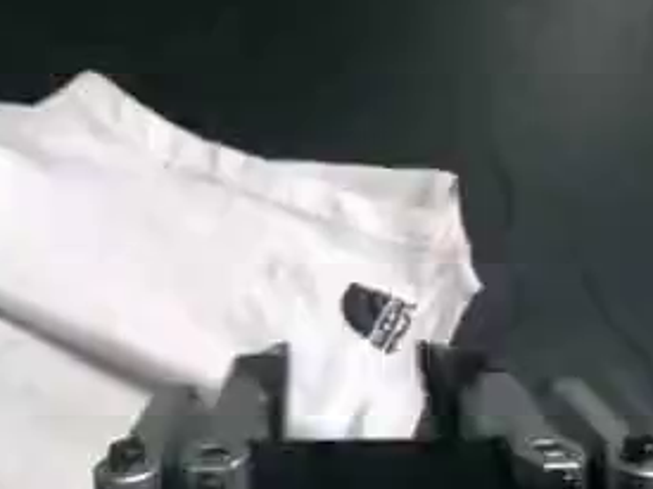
Say how much deeper the spot at pixel (150, 22) sits than the small dark label at pixel (381, 314). I need it in cm.
15.7 centimetres.
Say how much deeper the spot at pixel (319, 103) sits than the spot at pixel (651, 328). I need it in cm.
8.5 centimetres.
Say how much deeper the spot at pixel (616, 245) sits than the spot at pixel (77, 278). I need it in cm.
5.7 centimetres.
